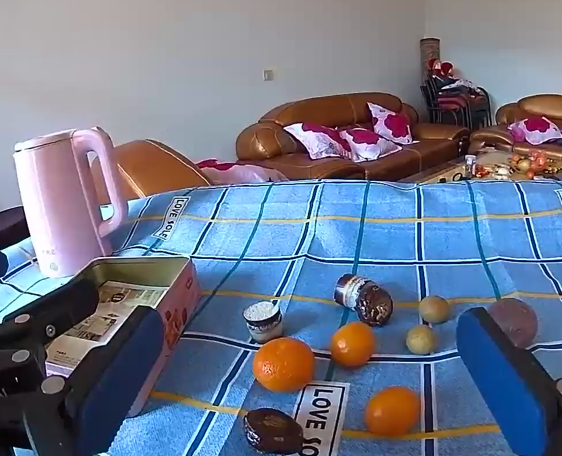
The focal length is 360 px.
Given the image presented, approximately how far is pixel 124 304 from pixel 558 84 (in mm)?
4293

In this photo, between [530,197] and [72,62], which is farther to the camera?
[72,62]

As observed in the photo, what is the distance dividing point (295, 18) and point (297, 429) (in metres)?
3.268

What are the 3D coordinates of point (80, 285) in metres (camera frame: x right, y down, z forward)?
(-0.092, 0.027, 0.142)

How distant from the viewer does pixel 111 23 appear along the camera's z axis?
6.382 feet

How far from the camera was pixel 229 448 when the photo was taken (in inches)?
7.97

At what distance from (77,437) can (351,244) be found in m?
0.409

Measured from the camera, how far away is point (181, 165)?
132.6 cm

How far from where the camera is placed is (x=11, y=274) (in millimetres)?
472

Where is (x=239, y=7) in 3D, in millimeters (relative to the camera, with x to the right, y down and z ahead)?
(-365, -1776, 2467)

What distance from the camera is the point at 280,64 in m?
2.815

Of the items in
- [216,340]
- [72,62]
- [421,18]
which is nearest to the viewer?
[216,340]

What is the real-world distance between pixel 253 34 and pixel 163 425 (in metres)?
2.942

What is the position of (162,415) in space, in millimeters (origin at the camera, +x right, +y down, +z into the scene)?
(-93, 144, 236)

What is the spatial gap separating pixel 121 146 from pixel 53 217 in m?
1.056

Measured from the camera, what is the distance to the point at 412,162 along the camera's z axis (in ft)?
8.439

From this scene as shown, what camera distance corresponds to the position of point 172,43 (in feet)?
7.359

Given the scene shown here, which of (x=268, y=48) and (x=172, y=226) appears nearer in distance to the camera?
(x=172, y=226)

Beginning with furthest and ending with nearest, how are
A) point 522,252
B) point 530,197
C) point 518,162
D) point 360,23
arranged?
point 360,23 > point 518,162 > point 530,197 > point 522,252

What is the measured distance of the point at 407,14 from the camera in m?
3.603

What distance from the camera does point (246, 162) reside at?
8.669 feet

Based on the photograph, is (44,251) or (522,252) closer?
(522,252)

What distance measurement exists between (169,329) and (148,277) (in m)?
0.127
